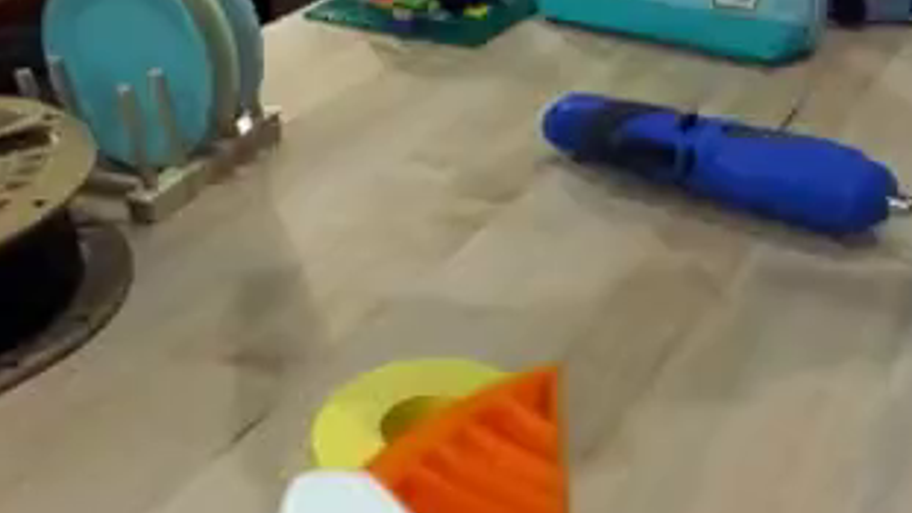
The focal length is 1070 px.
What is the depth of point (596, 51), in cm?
78.6
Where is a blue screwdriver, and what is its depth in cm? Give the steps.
Location: (804, 180)
Edge pixels: (726, 203), (747, 127)
Size in the image = √((747 - 726)² + (203 - 127)²) = 79 px
Actual size ≈ 4.2 cm
Distance = focal length · actual size / size in the image = 1070 · 4.2 / 79 = 56.9 cm
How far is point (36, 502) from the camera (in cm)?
41.1
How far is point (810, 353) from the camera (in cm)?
48.2
